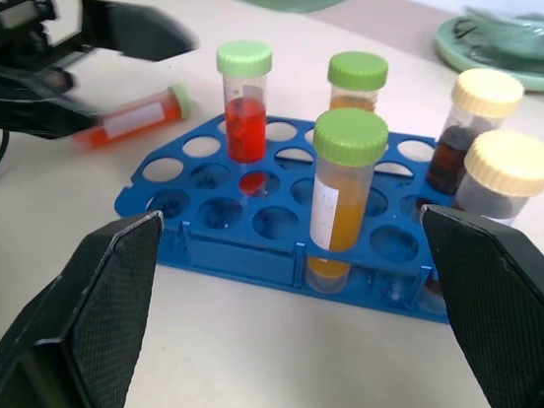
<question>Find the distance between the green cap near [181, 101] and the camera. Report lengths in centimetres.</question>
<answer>36.4 cm</answer>
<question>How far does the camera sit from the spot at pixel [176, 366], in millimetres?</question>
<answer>211 mm</answer>
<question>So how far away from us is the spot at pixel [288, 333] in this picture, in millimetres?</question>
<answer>227 mm</answer>
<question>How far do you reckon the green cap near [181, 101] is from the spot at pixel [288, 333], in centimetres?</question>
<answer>24.0 cm</answer>
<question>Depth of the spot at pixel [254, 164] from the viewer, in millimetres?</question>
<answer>271 mm</answer>
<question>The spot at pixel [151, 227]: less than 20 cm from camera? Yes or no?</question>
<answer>yes</answer>
